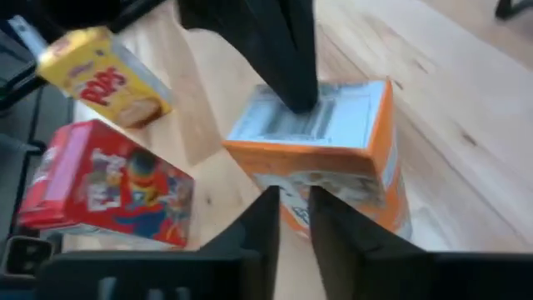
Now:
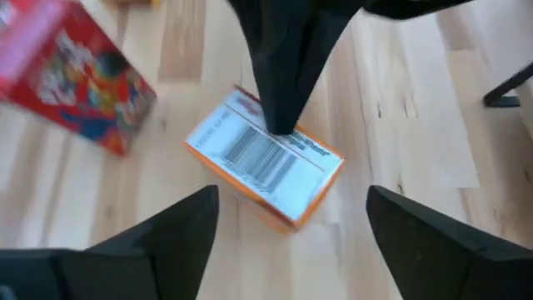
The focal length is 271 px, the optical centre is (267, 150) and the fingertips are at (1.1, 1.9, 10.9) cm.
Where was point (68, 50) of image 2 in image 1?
[104, 162]
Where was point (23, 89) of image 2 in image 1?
[74, 206]
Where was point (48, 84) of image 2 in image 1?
[94, 195]
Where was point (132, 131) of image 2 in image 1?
[184, 219]
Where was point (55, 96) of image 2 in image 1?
[102, 204]
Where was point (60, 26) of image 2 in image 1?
[90, 144]
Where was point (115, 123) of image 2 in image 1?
[164, 214]
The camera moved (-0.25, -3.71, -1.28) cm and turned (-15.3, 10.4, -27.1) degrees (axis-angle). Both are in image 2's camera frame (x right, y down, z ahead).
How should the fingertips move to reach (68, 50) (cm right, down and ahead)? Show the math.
Match in image 1: (104, 162)
Lens distortion: small
Without the rotation = (104, 162) rotated by (15.3, -10.4, 27.1) degrees = (49, -19)
Parallax in y = -19 - 50 = -69 px
Pixels from centre = -19 - 150 = -169 px
Depth = (focal length * move down - pixels from centre * move ahead) / parallax = (271 * (-3.71) - (-169) * (-1.28)) / (-69) = (-1005.41 - 216.32) / (-69) = -1221.73 / (-69) = 17.7 cm
Right of the camera ≈ -13.2 cm
Down from the camera ≈ -6.7 cm
From the fingertips = (right, down, depth) - fingertips = (-13.2, -6.7, 17.7) - (1.1, 1.9, 10.9) = (-14.3, -8.6, 6.8) cm
Between the fingers? no
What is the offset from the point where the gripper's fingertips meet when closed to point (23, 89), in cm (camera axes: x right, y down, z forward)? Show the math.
Match in image 1: (74, 206)
Lens distortion: small
Without the rotation = (74, 206) rotated by (15.3, -10.4, 27.1) degrees = (-5, 13)
Parallax in y = 13 - 89 = -76 px
Pixels from centre = 13 - 150 = -137 px
Depth = (focal length * move down - pixels from centre * move ahead) / parallax = (271 * (-3.71) - (-137) * (-1.28)) / (-76) = (-1005.41 - 175.36) / (-76) = -1180.77 / (-76) = 15.5 cm
Right of the camera ≈ -14.1 cm
Down from the camera ≈ -3.6 cm
From the fingertips = (right, down, depth) - fingertips = (-14.1, -3.6, 15.5) - (1.1, 1.9, 10.9) = (-15.2, -5.5, 4.6) cm
Between the fingers? no
